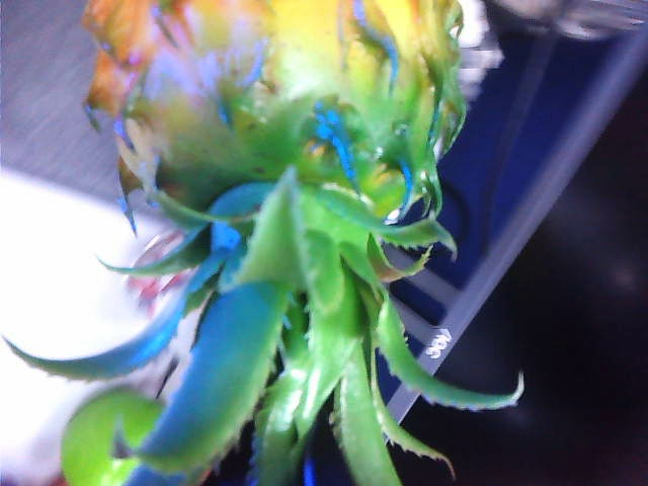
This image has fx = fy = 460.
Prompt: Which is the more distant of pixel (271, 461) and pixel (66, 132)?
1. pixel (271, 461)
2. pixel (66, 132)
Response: 2. pixel (66, 132)

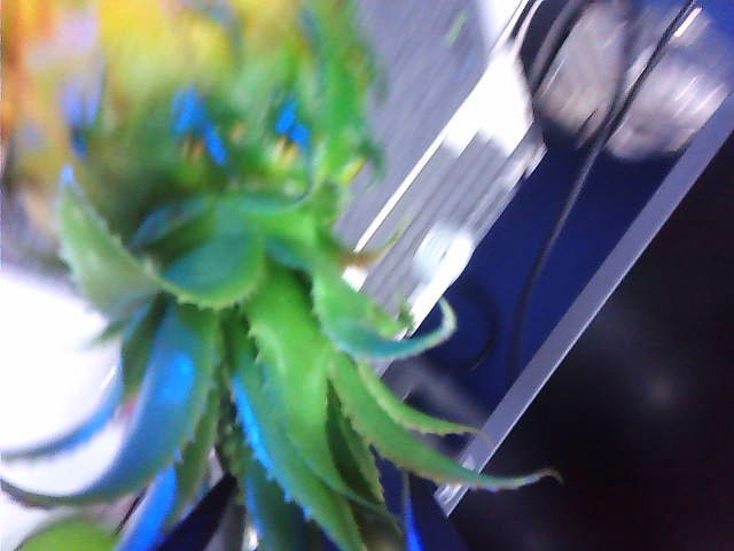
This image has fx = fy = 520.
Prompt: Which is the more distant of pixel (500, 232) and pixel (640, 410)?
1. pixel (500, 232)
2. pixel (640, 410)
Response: 1. pixel (500, 232)

